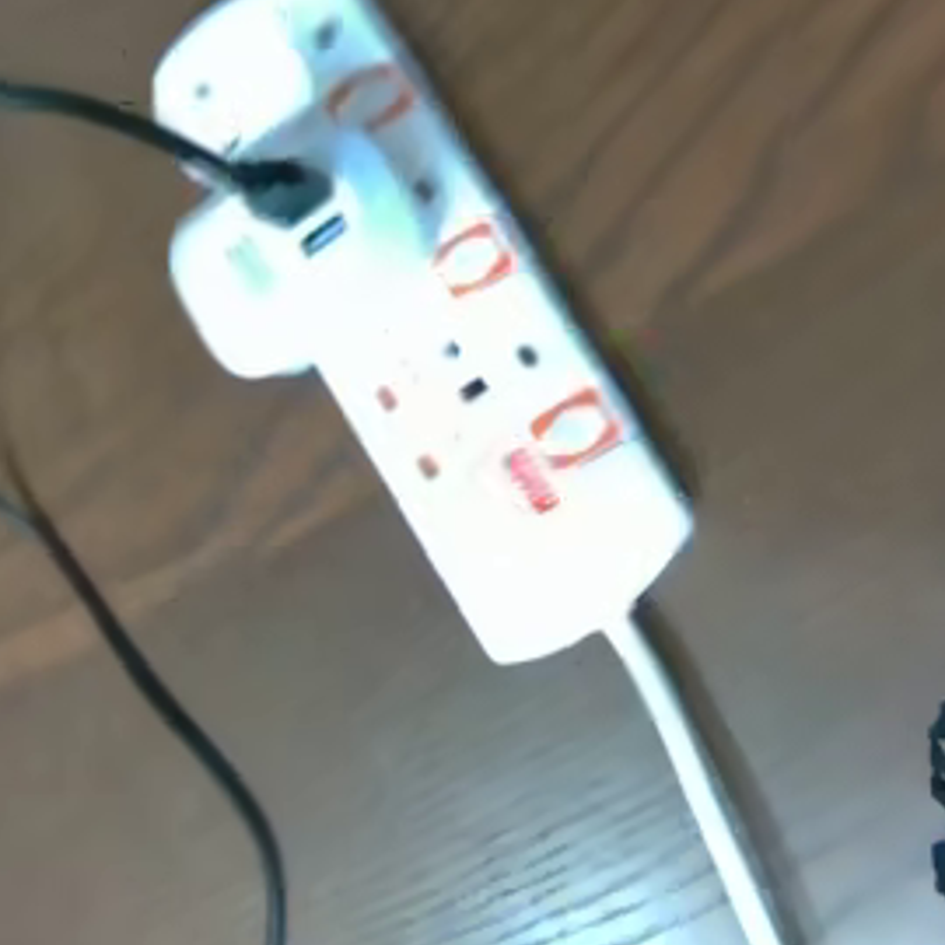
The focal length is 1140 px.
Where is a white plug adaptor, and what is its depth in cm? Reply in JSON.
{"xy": [393, 295], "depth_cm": 30.7}
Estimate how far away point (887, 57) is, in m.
0.297
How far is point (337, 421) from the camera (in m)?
0.353
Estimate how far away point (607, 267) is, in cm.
32.4
